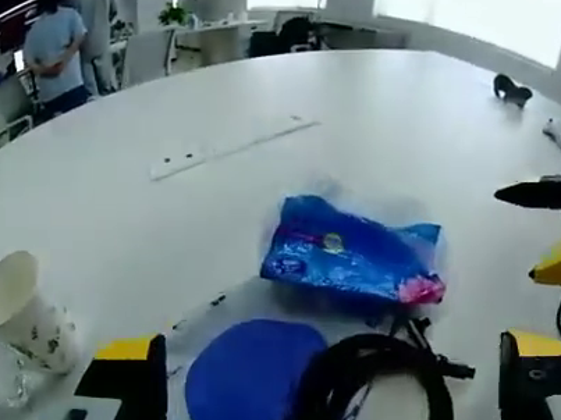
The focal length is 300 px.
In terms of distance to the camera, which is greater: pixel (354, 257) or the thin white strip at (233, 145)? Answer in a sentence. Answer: Looking at pixel (354, 257) and the thin white strip at (233, 145), the one further back is the thin white strip at (233, 145).
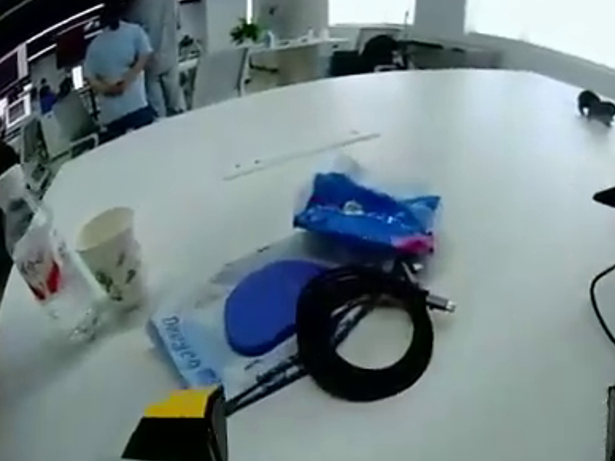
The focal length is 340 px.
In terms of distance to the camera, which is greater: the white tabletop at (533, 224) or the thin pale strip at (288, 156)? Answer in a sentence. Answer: Looking at the white tabletop at (533, 224) and the thin pale strip at (288, 156), the one further back is the thin pale strip.
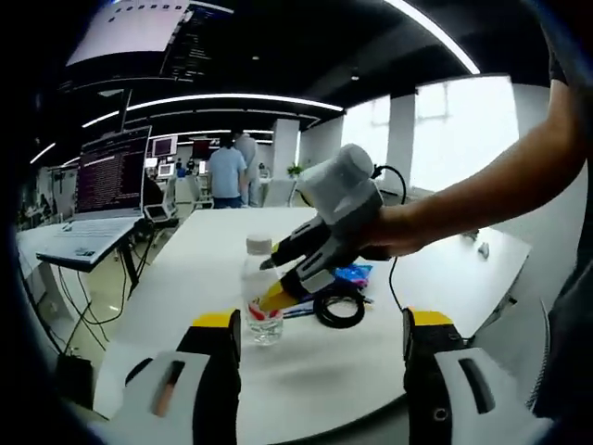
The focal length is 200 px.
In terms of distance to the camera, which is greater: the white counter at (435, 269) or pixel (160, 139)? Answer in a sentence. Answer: Looking at the white counter at (435, 269) and pixel (160, 139), the one further back is pixel (160, 139).
